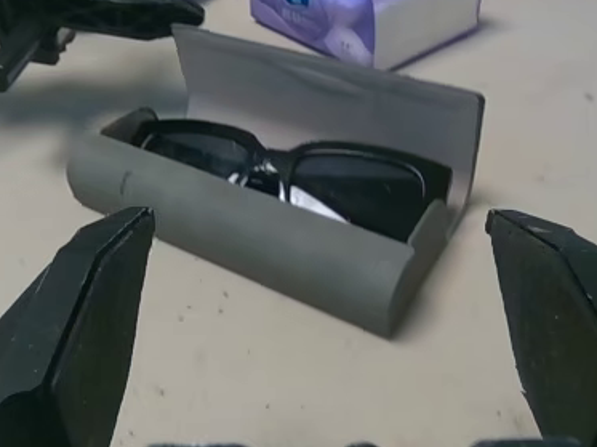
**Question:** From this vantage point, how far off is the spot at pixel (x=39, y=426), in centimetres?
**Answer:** It's roughly 7.7 cm from the lens.

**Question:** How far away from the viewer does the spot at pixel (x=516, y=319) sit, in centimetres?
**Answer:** It's about 11.3 cm away.

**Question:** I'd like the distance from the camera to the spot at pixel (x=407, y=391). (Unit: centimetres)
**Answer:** I'd estimate 20.0 cm.

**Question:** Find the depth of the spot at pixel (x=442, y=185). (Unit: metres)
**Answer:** Maybe 0.243 m.

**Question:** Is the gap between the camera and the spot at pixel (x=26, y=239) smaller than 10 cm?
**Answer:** Nope.

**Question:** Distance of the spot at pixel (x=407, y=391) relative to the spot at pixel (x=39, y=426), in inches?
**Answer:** roughly 5.6 in

